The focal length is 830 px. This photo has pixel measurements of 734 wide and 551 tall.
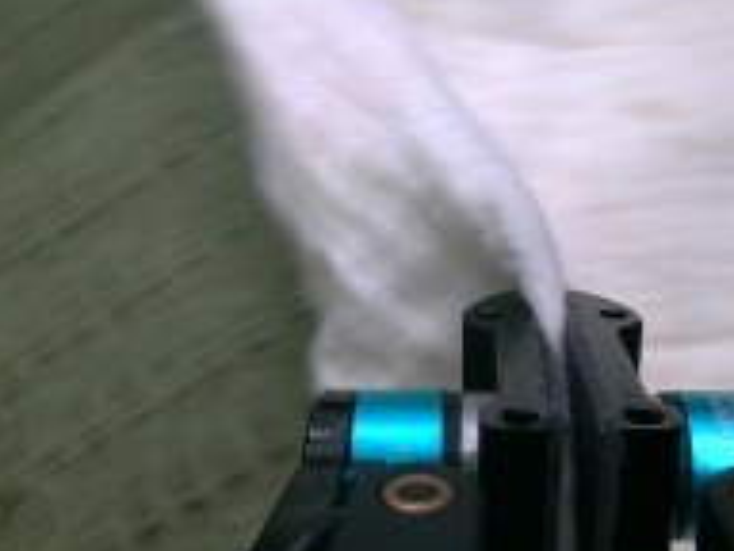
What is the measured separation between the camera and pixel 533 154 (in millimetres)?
163

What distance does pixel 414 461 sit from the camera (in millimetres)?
84

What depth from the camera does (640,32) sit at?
0.523ft

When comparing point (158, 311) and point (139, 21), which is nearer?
point (158, 311)

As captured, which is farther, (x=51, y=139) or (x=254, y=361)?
(x=51, y=139)

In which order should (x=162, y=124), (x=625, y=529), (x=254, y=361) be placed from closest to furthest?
(x=625, y=529)
(x=254, y=361)
(x=162, y=124)

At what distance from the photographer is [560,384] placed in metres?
0.093

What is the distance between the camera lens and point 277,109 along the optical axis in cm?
18.3

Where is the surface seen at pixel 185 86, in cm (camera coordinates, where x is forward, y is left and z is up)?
(20.1, 4.1, 4.4)

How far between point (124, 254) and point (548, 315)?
0.371 ft

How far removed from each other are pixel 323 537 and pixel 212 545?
0.101 m

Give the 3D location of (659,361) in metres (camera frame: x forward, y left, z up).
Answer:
(0.143, -0.052, -0.015)

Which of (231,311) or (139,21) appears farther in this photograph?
(139,21)

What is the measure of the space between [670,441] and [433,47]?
0.406 ft

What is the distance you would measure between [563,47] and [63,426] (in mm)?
132

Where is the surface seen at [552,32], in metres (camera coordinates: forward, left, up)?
(0.170, -0.038, 0.050)

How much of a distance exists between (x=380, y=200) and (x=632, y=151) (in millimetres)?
49

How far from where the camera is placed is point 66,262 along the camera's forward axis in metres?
0.197

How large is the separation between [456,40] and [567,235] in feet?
0.171

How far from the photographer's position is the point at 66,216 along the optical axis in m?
0.201

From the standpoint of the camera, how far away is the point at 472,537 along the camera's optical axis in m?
0.064

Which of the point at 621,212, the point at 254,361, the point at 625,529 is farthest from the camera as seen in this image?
the point at 254,361

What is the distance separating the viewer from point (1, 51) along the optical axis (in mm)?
225
